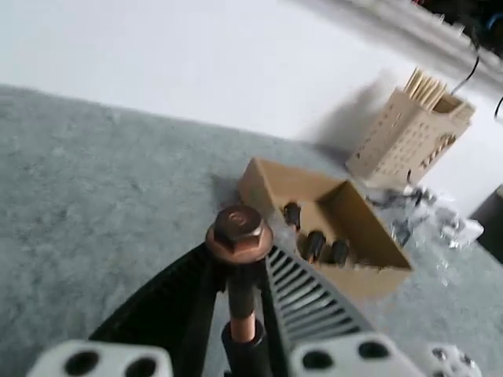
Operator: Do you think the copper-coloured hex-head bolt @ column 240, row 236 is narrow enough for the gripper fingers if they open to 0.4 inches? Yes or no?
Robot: no
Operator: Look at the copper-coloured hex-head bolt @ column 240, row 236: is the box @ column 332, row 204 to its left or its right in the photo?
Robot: right
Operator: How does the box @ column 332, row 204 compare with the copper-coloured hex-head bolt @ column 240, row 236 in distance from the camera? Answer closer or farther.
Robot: farther
